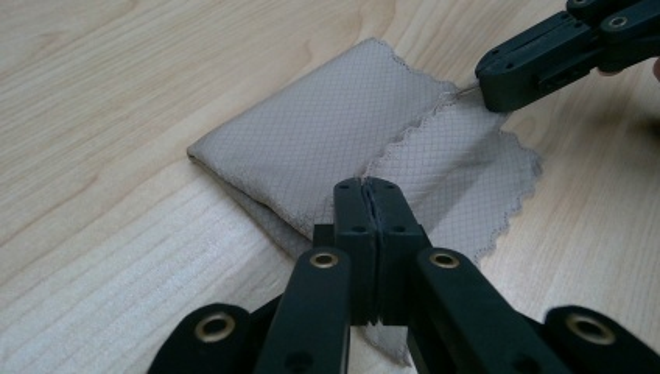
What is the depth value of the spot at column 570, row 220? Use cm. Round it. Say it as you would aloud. sixteen centimetres
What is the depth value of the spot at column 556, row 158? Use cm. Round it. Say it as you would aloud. eighteen centimetres
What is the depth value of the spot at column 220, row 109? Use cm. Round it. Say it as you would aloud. seventeen centimetres
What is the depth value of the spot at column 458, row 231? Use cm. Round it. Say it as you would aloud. fourteen centimetres
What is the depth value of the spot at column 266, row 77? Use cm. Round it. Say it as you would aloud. eighteen centimetres
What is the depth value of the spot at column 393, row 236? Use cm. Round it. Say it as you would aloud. eight centimetres
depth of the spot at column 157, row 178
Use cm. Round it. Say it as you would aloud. fourteen centimetres
